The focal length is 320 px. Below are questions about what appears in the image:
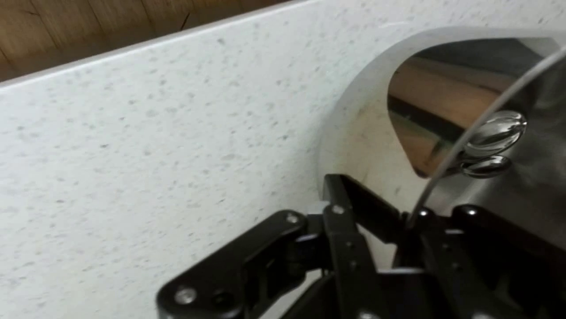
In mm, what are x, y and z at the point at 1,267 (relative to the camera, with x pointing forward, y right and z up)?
(213, -186, -70)

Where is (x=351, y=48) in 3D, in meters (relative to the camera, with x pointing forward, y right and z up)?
(0.200, 0.041, 0.069)

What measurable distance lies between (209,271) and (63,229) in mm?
172

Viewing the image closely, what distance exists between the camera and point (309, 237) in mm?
120

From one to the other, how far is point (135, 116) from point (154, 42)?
4.3 centimetres

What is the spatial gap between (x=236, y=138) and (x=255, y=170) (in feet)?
0.09

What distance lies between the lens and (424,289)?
86 mm

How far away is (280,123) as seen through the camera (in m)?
0.21

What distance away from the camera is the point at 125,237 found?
0.740 feet

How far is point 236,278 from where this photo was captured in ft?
0.30

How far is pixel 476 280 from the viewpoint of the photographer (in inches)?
3.21

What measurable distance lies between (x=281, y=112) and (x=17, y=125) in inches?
5.80

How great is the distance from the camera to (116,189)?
207 millimetres

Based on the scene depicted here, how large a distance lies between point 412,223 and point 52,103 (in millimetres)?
190

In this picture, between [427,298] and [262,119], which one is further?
[262,119]

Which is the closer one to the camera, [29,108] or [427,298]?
[427,298]

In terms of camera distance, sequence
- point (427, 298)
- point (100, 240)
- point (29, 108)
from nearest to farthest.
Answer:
point (427, 298)
point (29, 108)
point (100, 240)

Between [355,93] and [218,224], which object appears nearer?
[355,93]

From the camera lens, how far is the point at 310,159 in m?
0.23

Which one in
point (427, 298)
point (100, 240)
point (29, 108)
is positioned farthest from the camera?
point (100, 240)

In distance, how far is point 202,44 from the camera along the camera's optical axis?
0.18 meters

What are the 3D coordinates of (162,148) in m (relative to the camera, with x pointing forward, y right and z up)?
(0.202, -0.076, 0.008)

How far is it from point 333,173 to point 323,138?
42 millimetres
